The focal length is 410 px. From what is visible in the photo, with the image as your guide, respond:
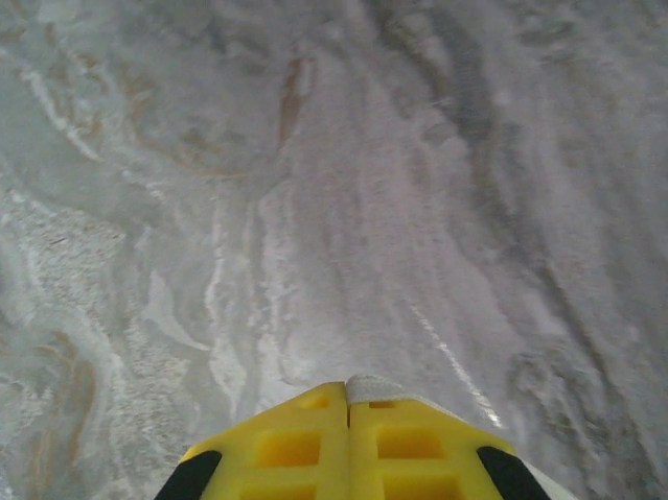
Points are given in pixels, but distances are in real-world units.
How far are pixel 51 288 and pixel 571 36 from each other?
35.4 cm

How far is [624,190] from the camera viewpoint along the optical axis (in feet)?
0.947

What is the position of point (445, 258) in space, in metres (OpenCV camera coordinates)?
(0.060, 0.004, 0.218)

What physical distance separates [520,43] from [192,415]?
11.50 inches

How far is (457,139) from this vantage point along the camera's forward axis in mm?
235

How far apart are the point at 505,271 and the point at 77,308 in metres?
0.210

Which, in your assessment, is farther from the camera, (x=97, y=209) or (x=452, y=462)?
(x=97, y=209)

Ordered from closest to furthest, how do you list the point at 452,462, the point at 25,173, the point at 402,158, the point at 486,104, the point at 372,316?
the point at 452,462 < the point at 25,173 < the point at 372,316 < the point at 402,158 < the point at 486,104

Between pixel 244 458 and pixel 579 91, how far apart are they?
32.6 centimetres

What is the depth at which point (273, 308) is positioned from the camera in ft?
0.586

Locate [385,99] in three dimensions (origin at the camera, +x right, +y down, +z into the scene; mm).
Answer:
(27, -81, 219)

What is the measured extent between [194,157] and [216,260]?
0.045 m

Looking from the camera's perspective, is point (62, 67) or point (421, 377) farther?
point (421, 377)

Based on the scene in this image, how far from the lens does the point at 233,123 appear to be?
185 mm

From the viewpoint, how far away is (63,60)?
0.161 metres

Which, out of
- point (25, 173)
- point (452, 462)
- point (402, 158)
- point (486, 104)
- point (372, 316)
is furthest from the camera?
point (486, 104)

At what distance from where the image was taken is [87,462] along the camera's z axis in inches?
5.68

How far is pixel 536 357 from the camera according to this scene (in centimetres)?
23.2

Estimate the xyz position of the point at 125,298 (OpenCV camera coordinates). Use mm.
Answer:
(-80, 18, 157)

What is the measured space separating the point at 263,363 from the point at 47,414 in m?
0.077

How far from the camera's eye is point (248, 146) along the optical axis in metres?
0.186

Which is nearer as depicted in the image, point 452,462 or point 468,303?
point 452,462

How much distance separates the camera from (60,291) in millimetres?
149
